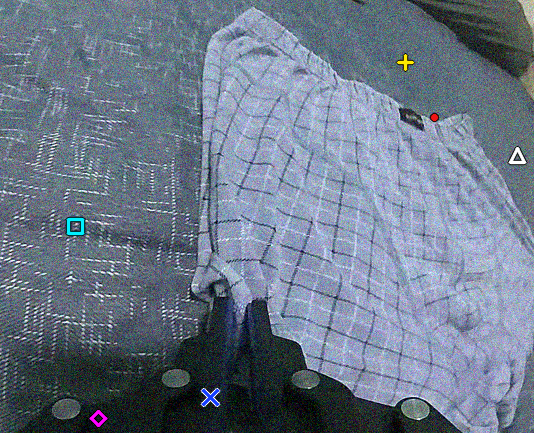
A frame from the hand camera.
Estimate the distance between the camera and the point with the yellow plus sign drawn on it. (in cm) 42.0
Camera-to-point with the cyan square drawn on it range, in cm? 11.7
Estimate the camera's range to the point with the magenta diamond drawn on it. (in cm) 6.2
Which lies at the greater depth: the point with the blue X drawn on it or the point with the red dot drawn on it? point with the red dot drawn on it
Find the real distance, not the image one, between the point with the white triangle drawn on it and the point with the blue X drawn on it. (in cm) 64.9
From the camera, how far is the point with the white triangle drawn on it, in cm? 50.9
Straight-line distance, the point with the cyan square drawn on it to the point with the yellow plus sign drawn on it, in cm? 44.9
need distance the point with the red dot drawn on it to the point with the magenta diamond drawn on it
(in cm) 39.7
